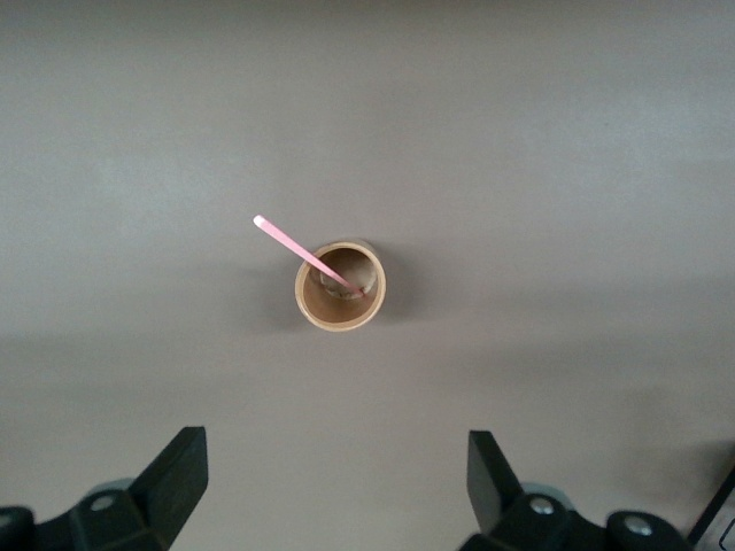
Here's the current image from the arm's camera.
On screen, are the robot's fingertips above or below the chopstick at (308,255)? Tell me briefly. In the image, the robot's fingertips are below the chopstick at (308,255).
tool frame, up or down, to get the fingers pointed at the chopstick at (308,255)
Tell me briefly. Go up.
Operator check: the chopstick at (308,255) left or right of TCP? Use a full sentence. To grasp the chopstick at (308,255), the jaws have to slide left.
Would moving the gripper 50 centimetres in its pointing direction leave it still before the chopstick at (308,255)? nope
